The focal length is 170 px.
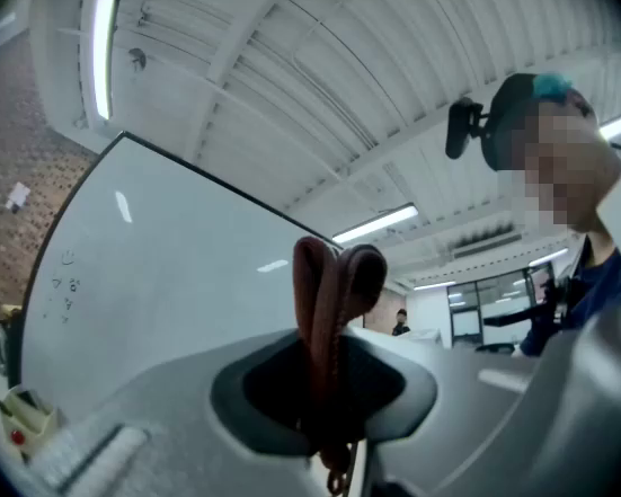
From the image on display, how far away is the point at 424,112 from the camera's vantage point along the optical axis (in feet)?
3.48

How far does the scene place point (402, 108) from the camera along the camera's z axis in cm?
108.9

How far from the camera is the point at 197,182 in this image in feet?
1.44

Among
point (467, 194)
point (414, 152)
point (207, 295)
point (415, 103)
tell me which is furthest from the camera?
point (467, 194)

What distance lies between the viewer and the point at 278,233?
1.947 ft

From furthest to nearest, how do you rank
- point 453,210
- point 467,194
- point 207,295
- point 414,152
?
1. point 453,210
2. point 467,194
3. point 414,152
4. point 207,295

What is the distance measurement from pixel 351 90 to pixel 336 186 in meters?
0.91

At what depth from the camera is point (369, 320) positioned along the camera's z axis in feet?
11.39

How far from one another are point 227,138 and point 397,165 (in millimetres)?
1807

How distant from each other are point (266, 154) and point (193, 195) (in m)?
1.49

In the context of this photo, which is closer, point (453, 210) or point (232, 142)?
point (232, 142)

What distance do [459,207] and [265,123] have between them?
2772 millimetres

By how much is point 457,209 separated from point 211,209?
3.00 meters

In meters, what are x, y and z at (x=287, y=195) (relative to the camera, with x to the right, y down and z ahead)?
(-0.294, -0.690, 2.158)

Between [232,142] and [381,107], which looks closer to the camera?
[381,107]

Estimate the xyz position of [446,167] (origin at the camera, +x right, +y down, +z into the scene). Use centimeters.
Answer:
(154.5, -92.8, 151.3)

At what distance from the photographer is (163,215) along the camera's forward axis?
35.5 cm

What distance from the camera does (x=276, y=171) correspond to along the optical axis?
6.015ft

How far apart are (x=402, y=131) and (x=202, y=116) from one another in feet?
5.72

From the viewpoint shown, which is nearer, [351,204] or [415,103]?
[415,103]

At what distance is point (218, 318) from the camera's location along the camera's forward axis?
0.38 metres

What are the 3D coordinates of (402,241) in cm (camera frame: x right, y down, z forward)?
(158.9, -11.6, 272.2)

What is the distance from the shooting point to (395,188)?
1.92m
